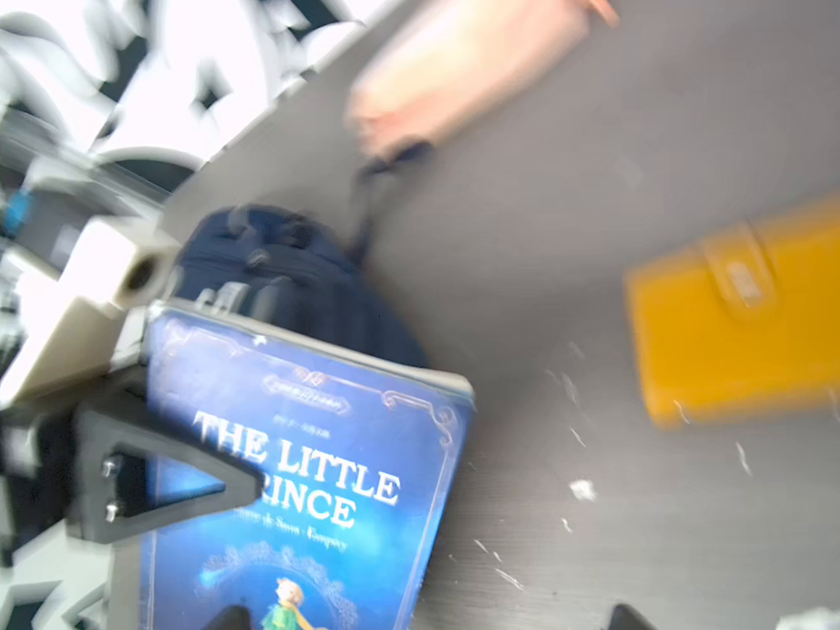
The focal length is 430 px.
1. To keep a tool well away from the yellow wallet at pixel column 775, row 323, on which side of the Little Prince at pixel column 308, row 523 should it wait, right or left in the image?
left
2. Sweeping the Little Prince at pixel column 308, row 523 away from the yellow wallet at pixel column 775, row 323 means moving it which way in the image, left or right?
left
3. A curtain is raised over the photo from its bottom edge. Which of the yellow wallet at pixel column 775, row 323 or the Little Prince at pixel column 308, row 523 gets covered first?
the Little Prince
